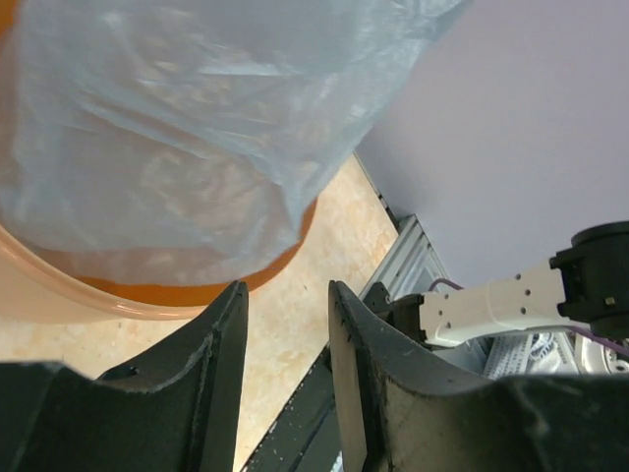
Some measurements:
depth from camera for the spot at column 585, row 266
Maybe 15.4 inches.
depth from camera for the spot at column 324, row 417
Maybe 23.1 inches.
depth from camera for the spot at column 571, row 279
Maybe 16.1 inches.
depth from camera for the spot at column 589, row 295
Maybe 15.1 inches.
